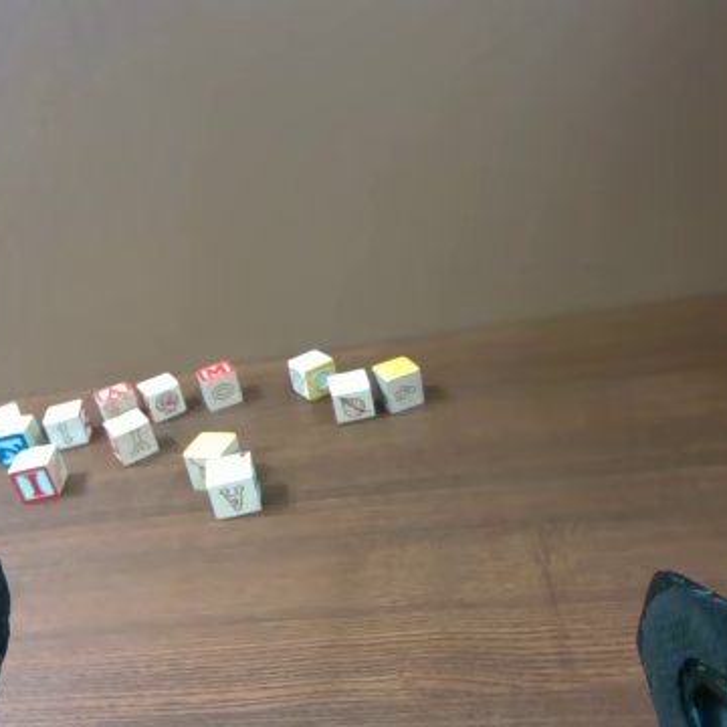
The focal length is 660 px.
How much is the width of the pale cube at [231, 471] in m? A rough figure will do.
0.03 meters
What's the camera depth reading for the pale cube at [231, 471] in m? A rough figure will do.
0.43 meters
